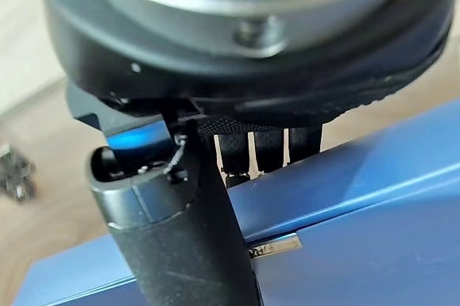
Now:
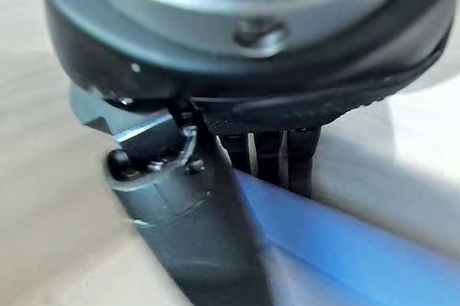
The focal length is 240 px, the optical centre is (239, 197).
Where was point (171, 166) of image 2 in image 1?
moved
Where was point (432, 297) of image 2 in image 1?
out of view
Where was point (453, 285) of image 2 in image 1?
out of view
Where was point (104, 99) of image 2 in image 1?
on the gripper
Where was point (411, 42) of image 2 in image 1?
on the gripper
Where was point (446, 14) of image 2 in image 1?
on the gripper
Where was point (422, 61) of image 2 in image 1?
on the gripper
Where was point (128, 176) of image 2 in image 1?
on the gripper
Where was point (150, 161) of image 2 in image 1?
on the gripper
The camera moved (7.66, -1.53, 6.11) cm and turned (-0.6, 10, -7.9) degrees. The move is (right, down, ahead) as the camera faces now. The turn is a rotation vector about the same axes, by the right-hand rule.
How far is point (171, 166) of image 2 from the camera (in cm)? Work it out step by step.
In image 1: it moved, so can't triangulate
Depth ~ 5.3 cm
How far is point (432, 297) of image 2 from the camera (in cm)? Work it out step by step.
In image 1: out of view, so can't triangulate
Depth ~ 10.0 cm
